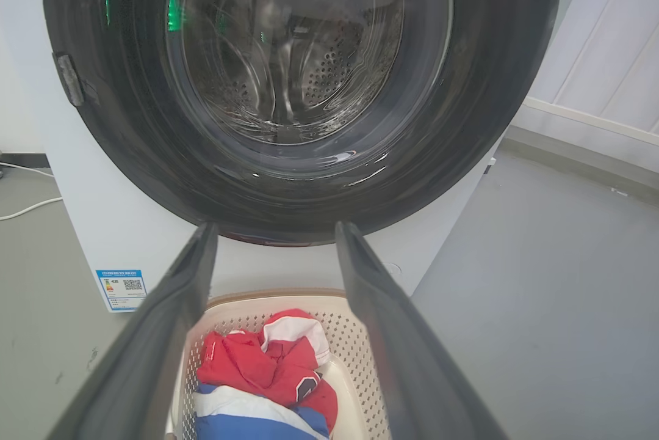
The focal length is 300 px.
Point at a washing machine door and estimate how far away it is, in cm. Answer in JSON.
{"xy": [146, 153], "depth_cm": 33.4}
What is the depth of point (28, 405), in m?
0.44
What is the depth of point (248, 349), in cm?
42.5
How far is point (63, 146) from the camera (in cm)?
34.1
